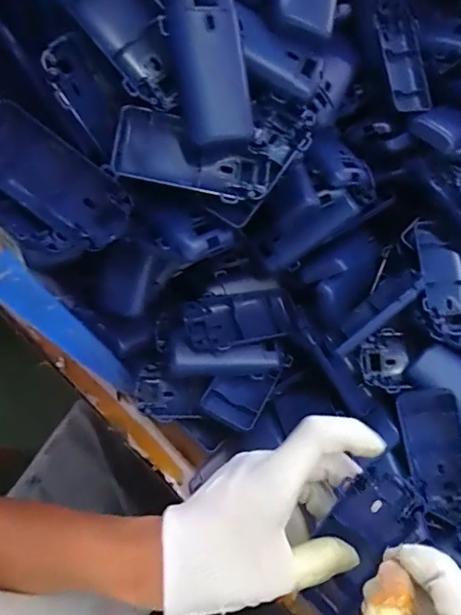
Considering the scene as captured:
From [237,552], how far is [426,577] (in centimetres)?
9.9

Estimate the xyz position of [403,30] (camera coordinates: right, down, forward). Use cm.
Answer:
(14.7, -23.6, 36.4)

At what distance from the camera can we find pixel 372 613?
0.789ft

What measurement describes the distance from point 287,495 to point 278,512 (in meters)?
0.01

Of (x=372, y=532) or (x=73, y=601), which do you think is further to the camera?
(x=73, y=601)

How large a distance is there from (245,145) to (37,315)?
0.534 feet

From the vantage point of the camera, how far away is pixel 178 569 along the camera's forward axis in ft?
0.88

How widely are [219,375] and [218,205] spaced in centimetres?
14.8

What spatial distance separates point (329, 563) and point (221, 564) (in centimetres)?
6.5

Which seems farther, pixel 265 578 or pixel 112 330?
pixel 112 330

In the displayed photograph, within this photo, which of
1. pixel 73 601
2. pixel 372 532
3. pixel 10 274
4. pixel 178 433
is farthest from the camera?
pixel 178 433

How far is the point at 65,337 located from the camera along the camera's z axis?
310 millimetres

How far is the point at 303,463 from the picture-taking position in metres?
0.27

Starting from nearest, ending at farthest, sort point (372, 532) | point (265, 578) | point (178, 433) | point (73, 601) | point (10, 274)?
point (10, 274)
point (265, 578)
point (372, 532)
point (73, 601)
point (178, 433)

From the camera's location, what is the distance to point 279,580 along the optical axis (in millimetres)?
264

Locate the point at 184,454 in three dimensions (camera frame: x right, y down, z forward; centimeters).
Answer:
(-4.0, 13.1, 43.1)

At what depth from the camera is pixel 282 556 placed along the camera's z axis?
264mm

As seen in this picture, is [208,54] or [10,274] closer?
[10,274]

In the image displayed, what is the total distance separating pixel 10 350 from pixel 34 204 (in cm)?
152.8

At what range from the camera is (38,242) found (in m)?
0.28

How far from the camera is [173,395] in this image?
1.296 feet

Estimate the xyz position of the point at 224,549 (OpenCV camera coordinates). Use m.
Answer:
(-0.002, 0.131, 0.262)

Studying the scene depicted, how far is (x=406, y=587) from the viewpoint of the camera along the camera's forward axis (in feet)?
0.80
